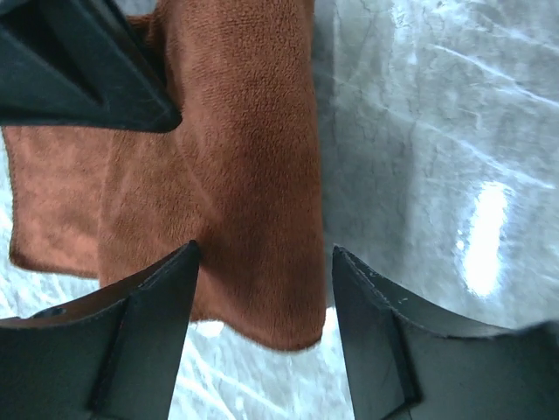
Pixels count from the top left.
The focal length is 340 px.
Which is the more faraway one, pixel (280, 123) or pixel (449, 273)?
pixel (449, 273)
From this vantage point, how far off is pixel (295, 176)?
13.5 centimeters
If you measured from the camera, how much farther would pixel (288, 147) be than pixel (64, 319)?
6.6 centimeters
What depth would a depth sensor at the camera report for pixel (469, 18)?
13.5 centimeters
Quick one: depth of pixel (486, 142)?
14.1 centimeters
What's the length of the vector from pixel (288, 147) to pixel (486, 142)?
8.3 centimeters
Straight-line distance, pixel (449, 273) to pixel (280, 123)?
10.1 centimeters
